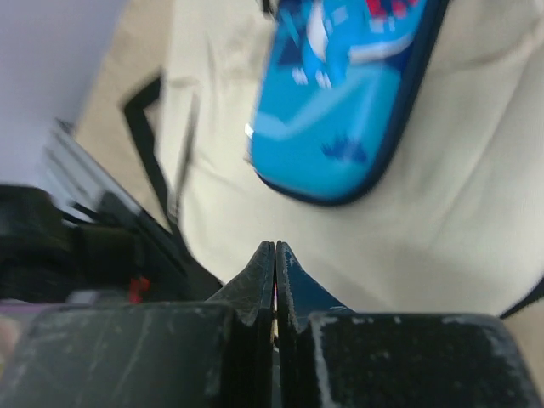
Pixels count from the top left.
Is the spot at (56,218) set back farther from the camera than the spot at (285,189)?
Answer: yes
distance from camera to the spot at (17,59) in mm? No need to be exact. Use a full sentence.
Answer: The z-distance from the camera to the spot at (17,59) is 435 mm.
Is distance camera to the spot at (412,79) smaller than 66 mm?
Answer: no
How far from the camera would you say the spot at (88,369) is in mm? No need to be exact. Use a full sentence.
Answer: The range from the camera to the spot at (88,369) is 30 mm.
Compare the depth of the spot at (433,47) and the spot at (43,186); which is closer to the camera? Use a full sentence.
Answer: In the depth comparison of the spot at (433,47) and the spot at (43,186), the closer one is the spot at (433,47).
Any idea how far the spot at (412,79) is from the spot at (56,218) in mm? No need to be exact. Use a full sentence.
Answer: The distance of the spot at (412,79) from the spot at (56,218) is about 273 mm.
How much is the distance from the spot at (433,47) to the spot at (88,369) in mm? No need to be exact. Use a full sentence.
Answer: A straight line from the spot at (433,47) to the spot at (88,369) would be 185 mm long.
